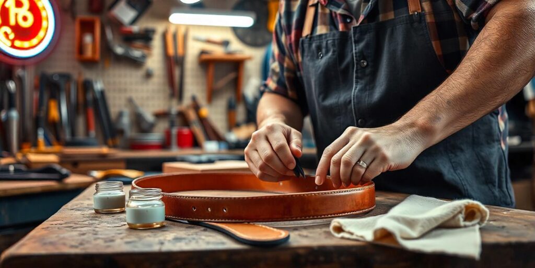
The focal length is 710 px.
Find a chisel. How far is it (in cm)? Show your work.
Location: (12, 118)
Opposite edges: (11, 80), (14, 154)
Apparent size = sqrt((14 - 11)**2 + (154 - 80)**2) = 74 px
True size ~ 26.6 cm
Distance from the camera = focal length * true size / apparent size = 710 * 26.6 / 74 = 255.2 cm
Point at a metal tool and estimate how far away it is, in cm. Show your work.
Location: (25, 109)
Opposite edges: (22, 67), (27, 147)
Apparent size = sqrt((27 - 22)**2 + (147 - 67)**2) = 80 px
True size ~ 29.7 cm
Distance from the camera = focal length * true size / apparent size = 710 * 29.7 / 80 = 263.6 cm
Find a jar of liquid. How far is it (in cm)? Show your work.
Location: (146, 209)
Opposite edges: (143, 228), (148, 188)
Apparent size = sqrt((148 - 143)**2 + (228 - 188)**2) = 40 px
True size ~ 6.8 cm
Distance from the camera = focal length * true size / apparent size = 710 * 6.8 / 40 = 120.7 cm
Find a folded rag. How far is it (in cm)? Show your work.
Location: (421, 226)
Opposite edges: (330, 227), (486, 222)
Apparent size = sqrt((486 - 330)**2 + (227 - 222)**2) = 156 px
True size ~ 24.9 cm
Distance from the camera = focal length * true size / apparent size = 710 * 24.9 / 156 = 113.3 cm
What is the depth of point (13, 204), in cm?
165.0
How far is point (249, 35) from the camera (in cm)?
302.7
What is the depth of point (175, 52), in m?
2.897
